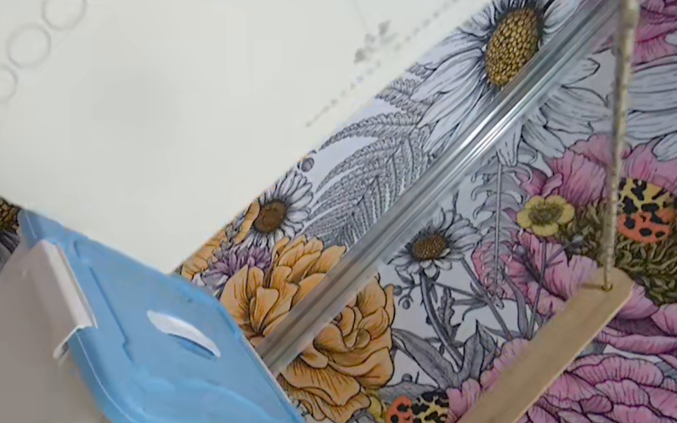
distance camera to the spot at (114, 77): 0.10m
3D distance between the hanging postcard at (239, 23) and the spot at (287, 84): 0.02m
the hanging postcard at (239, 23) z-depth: 0.11m
